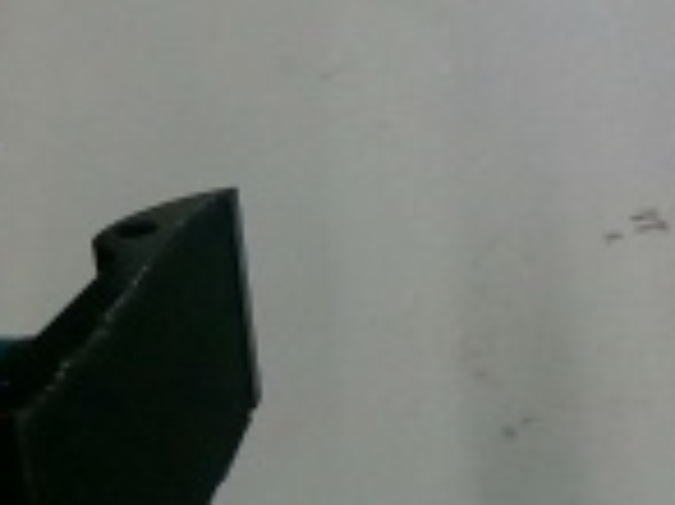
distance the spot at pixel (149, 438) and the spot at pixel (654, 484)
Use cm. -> 16.1
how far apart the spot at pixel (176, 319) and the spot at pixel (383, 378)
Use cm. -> 15.0
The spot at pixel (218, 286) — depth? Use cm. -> 9.7
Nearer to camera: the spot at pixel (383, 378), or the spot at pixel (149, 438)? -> spot at pixel (149, 438)
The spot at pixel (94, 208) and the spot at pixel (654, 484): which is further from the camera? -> spot at pixel (94, 208)
